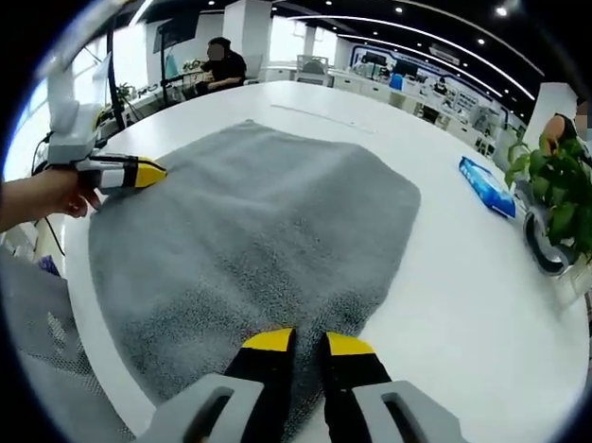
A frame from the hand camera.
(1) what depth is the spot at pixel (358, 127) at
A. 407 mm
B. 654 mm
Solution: A
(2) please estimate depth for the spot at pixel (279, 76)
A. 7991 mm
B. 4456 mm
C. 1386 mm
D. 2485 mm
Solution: D
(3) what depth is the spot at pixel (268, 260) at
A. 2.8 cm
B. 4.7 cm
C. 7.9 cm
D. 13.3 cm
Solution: D
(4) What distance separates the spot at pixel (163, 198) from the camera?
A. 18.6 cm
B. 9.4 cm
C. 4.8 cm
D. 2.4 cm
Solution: A
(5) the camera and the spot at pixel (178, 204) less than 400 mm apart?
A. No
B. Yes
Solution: B
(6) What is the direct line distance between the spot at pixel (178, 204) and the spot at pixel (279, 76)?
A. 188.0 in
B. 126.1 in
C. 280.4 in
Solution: B
